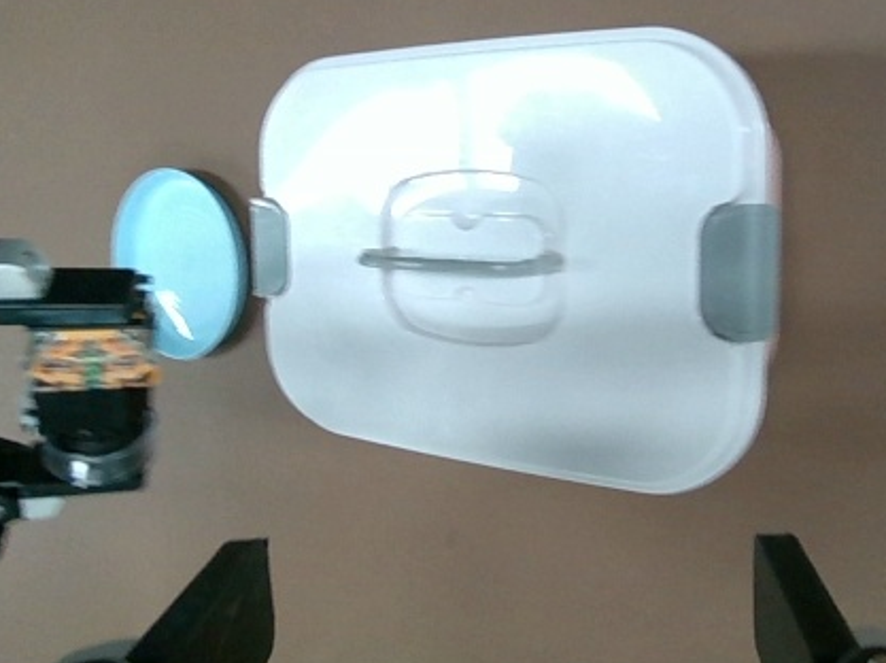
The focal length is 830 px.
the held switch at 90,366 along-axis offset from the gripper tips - 0.215 meters
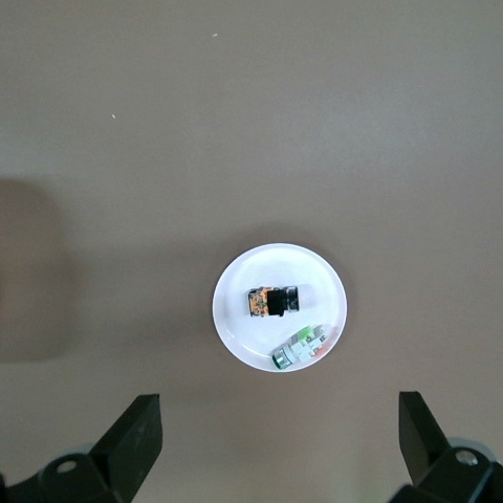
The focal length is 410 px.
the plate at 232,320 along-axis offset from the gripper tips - 0.403 meters
